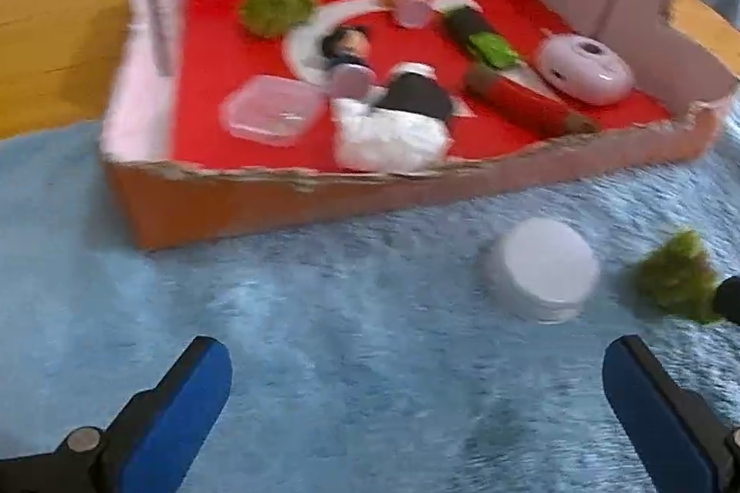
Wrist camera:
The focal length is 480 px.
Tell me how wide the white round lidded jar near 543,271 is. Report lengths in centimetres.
3.9 centimetres
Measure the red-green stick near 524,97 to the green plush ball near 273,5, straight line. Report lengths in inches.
5.5 inches
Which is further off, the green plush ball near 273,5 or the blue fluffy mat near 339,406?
the green plush ball
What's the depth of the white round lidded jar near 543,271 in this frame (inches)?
6.4 inches
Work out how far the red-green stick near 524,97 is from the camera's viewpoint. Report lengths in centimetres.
22.1 centimetres
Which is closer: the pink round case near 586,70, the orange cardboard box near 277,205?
the orange cardboard box
